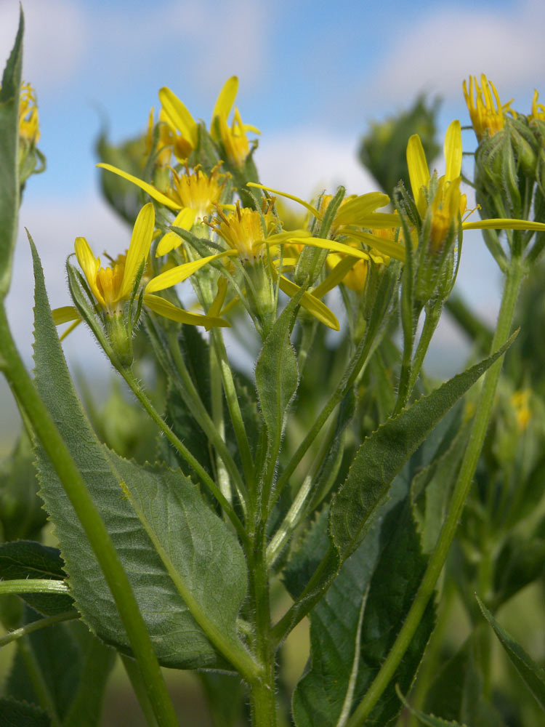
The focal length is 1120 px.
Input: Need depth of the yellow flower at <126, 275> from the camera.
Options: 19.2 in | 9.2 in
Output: 9.2 in
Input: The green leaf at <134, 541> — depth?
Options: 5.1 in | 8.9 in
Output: 8.9 in
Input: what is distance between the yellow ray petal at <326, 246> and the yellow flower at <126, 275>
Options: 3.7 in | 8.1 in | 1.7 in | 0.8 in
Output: 1.7 in
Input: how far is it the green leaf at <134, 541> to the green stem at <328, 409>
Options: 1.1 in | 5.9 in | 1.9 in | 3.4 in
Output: 1.9 in
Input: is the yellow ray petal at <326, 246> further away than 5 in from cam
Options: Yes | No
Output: Yes
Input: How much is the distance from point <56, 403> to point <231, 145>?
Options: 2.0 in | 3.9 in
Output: 3.9 in
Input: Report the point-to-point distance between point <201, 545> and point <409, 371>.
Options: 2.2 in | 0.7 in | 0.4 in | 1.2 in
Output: 2.2 in
